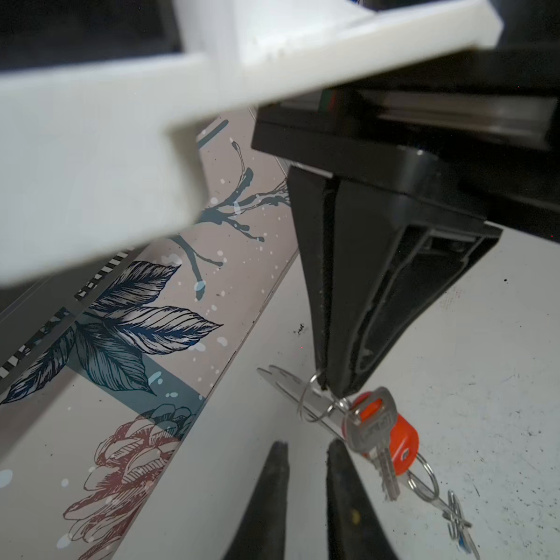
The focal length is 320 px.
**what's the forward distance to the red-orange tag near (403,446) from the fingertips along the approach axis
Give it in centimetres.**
3.0

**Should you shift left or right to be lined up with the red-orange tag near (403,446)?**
right

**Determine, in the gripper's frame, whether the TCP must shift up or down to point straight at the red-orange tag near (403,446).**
down

